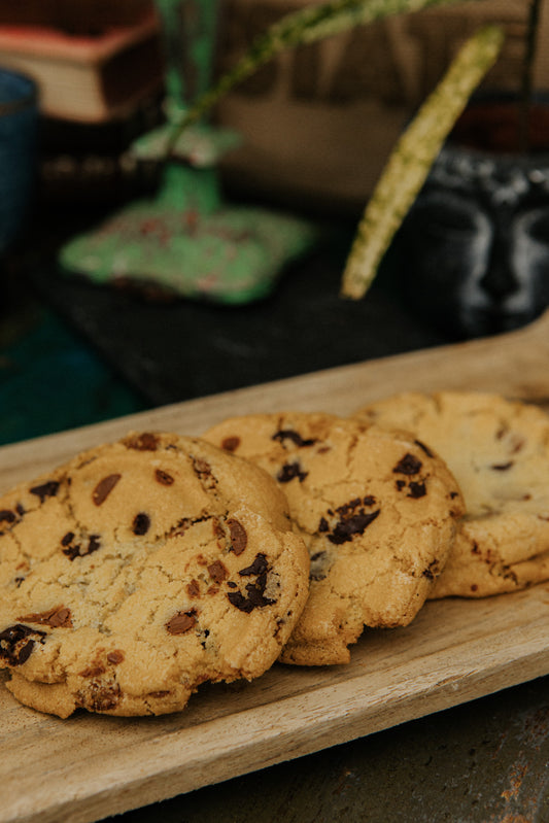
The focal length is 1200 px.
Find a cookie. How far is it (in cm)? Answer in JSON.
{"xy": [352, 521], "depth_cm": 40.3}
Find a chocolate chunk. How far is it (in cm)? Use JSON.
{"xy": [252, 587], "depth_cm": 37.6}
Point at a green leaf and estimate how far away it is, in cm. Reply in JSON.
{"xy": [415, 158], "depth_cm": 49.2}
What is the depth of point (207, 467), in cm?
40.8
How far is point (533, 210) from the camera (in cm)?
54.7
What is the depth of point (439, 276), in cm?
58.0
